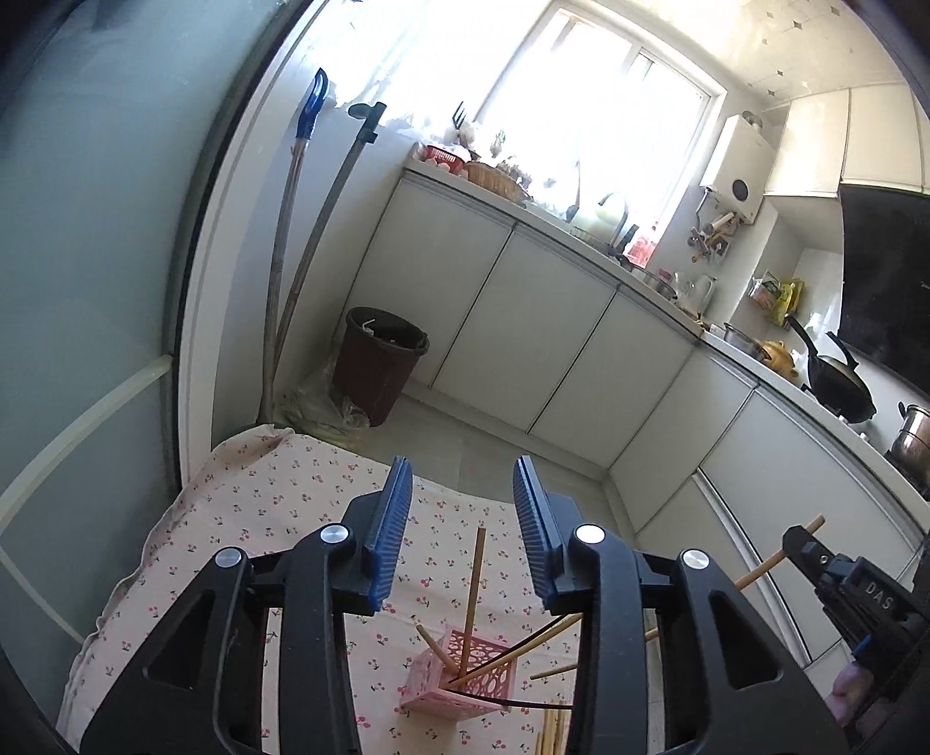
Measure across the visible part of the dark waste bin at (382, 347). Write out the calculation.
Actual span ≈ 21.4 cm
Edges: (341, 344), (404, 383)
Apparent span = √((404 - 341)² + (383 - 344)²) = 74 px
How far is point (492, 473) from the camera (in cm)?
117.6
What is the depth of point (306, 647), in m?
0.041
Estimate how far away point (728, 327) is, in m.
1.062
